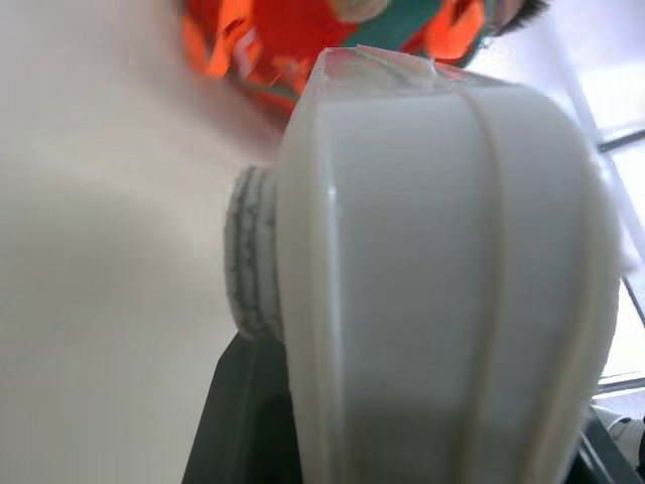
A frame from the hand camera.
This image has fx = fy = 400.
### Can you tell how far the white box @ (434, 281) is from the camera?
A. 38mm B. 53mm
B

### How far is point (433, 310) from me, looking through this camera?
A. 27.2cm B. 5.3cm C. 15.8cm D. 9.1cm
B

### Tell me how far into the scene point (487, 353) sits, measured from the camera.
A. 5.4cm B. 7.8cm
A

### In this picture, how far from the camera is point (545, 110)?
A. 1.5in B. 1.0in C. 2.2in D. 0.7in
C

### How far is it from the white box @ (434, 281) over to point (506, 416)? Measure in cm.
2.3cm

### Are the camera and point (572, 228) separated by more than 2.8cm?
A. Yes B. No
A

